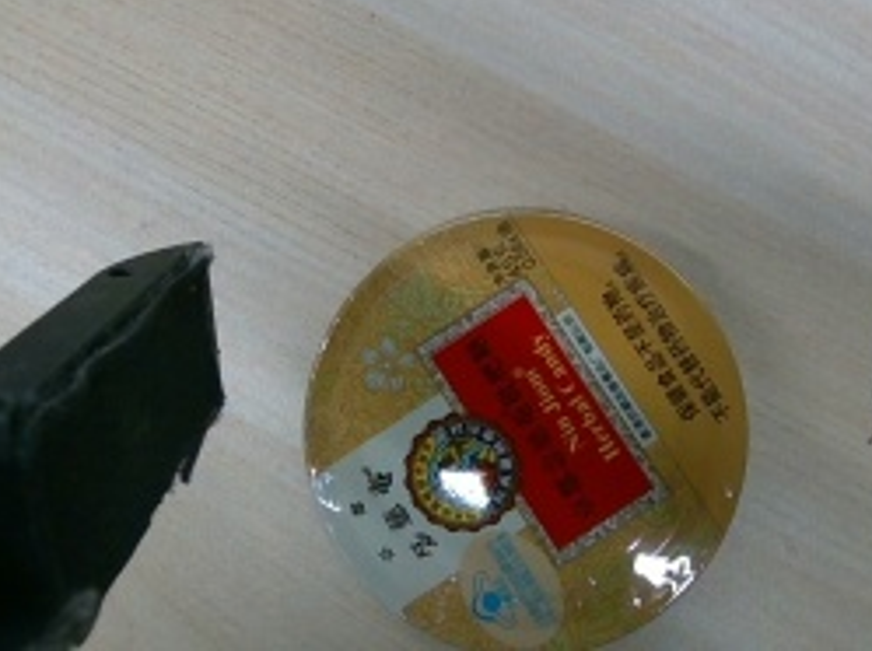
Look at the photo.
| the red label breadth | 1.5 cm. |
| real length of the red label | 3.7 cm. |
